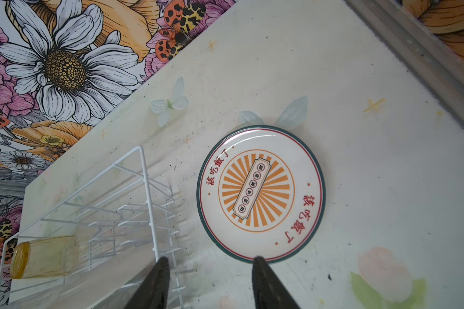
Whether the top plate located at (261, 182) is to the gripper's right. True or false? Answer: True
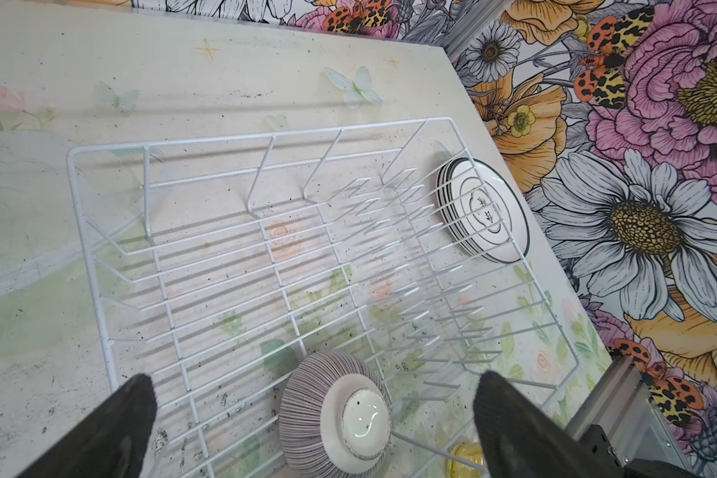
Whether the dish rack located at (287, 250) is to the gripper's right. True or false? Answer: False
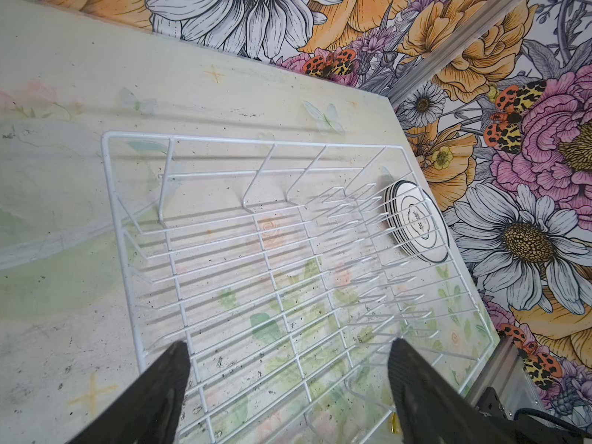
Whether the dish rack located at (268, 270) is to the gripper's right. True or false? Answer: False
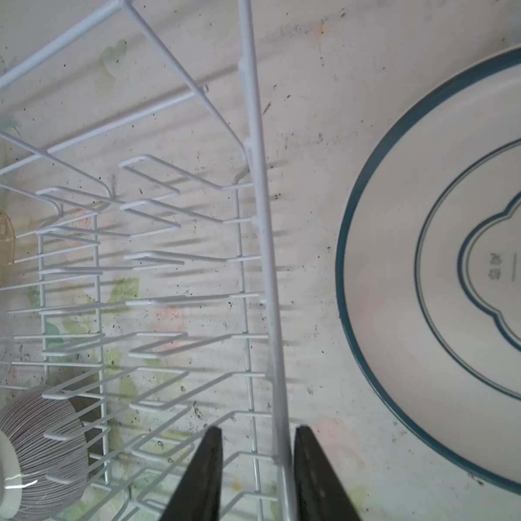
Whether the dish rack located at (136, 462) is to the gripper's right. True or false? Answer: False
